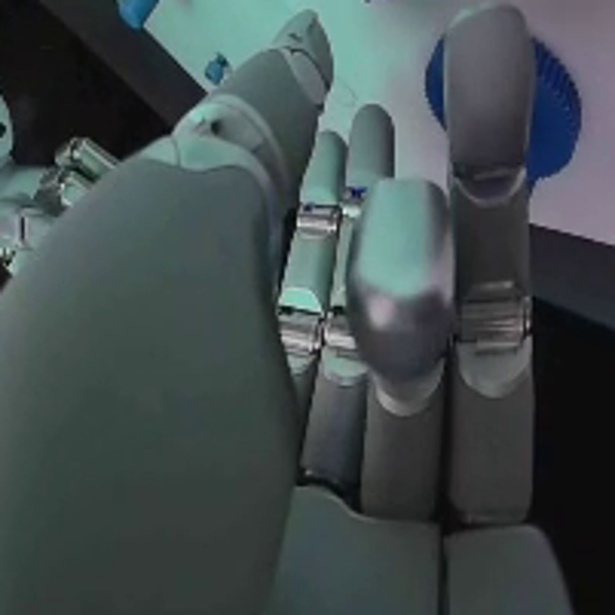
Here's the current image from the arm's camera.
hey which is further back, pixel x=133, y=44 or pixel x=546, y=218
Reply in plain English. Between pixel x=133, y=44 and pixel x=546, y=218, the object deeper in the scene is pixel x=133, y=44.
How much distance separates the camera from pixel x=212, y=19, in mm? Roughly is fine. Reply in plain English. From the viewpoint of this photo, pixel x=212, y=19 is 231 millimetres away.
Guess how far pixel x=175, y=7 is from the lens. Use mm. Roughly is fine. Reply in plain English. The distance between the lens and pixel x=175, y=7 is 242 millimetres.
Could you check if pixel x=405, y=84 is closer to the camera than 120 millimetres? Reply YES or NO. NO
Which one is more in the foreground, pixel x=136, y=38 or pixel x=417, y=71? Reply in plain English. Of pixel x=417, y=71 and pixel x=136, y=38, the one nearer the lens is pixel x=417, y=71.
